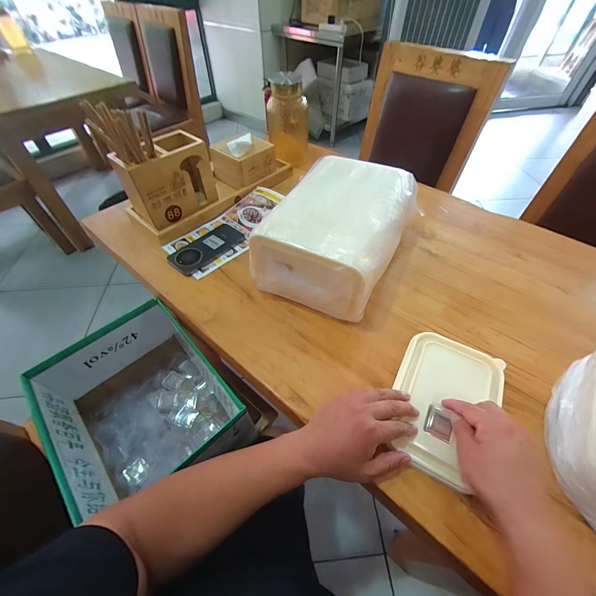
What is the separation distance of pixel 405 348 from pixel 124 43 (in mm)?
2619

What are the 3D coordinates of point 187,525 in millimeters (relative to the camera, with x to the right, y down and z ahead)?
(-113, 233, 290)

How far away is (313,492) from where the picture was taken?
0.900 metres

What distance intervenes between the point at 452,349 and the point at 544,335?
0.581 feet

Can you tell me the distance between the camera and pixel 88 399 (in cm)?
58.8

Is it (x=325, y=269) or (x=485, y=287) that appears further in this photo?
(x=485, y=287)

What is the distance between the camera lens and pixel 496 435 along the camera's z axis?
29.7 centimetres

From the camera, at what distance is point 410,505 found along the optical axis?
33.1cm

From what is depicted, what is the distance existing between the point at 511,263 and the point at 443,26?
2.384 meters

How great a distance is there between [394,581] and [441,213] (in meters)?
1.053

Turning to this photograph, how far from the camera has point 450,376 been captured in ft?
1.354

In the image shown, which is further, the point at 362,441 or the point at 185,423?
the point at 185,423

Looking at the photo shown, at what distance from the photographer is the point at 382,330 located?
48.2 cm

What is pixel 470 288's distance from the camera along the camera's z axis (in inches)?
21.36

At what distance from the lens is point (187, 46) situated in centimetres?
170.9

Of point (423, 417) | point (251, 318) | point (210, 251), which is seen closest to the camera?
point (423, 417)

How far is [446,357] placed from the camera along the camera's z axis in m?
0.431

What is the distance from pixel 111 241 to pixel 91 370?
0.279 m

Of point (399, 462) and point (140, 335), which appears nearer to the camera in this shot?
point (399, 462)

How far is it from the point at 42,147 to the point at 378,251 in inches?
103.94

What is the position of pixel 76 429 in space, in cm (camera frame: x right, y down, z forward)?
(-39.2, 23.3, 50.2)

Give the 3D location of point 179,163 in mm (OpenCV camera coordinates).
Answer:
(-242, -273, 574)

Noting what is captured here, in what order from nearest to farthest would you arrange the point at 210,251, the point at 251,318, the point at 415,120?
1. the point at 251,318
2. the point at 210,251
3. the point at 415,120
